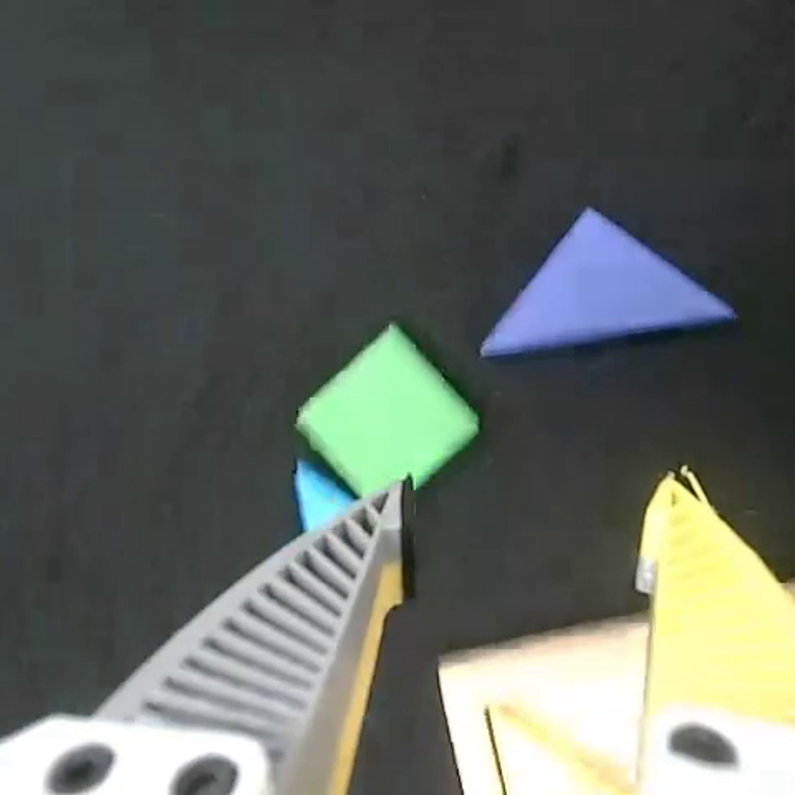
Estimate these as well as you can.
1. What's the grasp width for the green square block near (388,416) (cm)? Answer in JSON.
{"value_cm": 3.9}
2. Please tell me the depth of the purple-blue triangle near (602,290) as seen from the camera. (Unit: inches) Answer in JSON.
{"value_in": 7.9}
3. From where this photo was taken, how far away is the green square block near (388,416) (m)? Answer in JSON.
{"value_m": 0.198}
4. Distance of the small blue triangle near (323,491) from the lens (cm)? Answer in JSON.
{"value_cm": 20.1}
